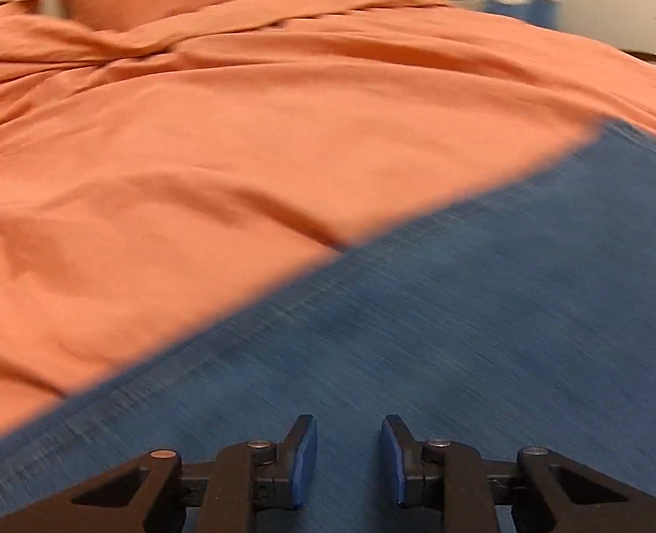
Is an orange duvet in the frame?
Yes
I need to know which of pixel column 312, row 312 and pixel column 288, row 399 is farther from the camera.
Pixel column 312, row 312 sits farther back.
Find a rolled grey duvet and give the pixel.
There isn't a rolled grey duvet in this view.
